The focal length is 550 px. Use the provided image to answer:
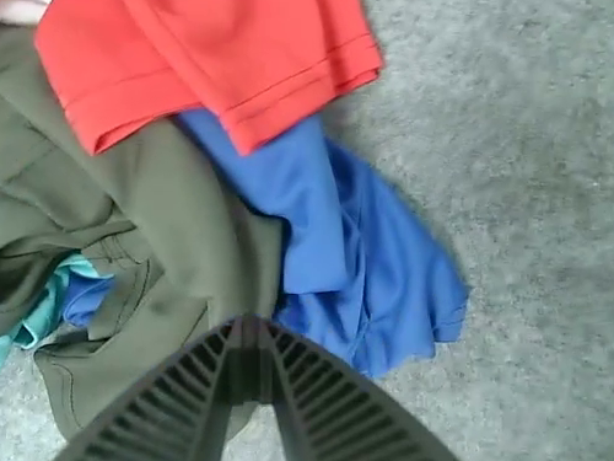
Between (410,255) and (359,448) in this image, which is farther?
(410,255)

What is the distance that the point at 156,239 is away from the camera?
217mm

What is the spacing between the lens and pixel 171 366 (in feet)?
0.35

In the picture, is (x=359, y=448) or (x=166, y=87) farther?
(x=166, y=87)

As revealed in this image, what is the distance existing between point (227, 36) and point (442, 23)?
11.9cm

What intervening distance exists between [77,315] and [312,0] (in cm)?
19.5

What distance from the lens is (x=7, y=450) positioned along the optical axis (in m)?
0.30

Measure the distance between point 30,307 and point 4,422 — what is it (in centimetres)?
8.3

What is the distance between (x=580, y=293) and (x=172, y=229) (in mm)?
193

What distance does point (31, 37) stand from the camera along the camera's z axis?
252 mm

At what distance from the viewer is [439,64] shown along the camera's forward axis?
0.28m

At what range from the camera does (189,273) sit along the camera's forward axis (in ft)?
0.72

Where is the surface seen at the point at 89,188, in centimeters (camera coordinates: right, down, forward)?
(-8.9, -1.7, 22.5)

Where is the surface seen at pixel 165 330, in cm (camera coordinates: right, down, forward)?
(-6.3, 4.4, 24.5)

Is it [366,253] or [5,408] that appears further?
[5,408]

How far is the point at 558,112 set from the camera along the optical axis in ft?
0.90

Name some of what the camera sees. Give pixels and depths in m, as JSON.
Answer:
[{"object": "olive green shirt", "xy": [84, 236], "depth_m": 0.235}, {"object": "blue shirt", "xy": [359, 248], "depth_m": 0.252}, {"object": "red shirt", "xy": [219, 32], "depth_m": 0.225}]

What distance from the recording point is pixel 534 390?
0.27 m
